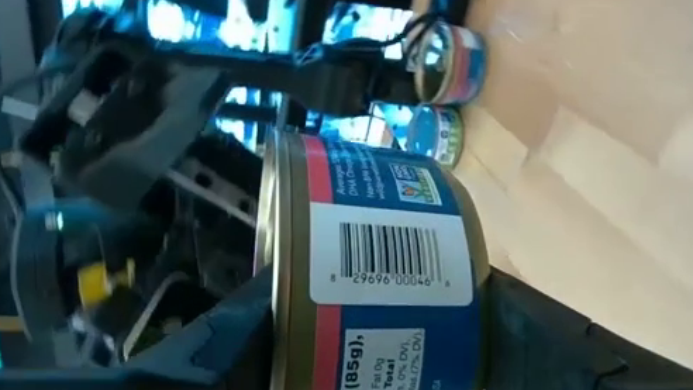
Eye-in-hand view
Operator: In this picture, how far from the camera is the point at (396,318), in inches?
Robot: 3.3 inches
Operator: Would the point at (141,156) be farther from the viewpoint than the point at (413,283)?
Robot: yep
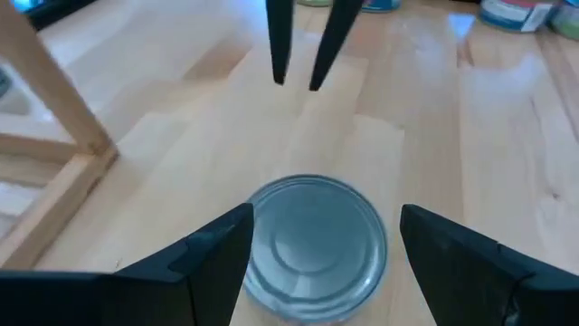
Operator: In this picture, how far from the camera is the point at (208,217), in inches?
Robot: 7.9 inches
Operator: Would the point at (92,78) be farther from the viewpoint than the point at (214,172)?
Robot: yep
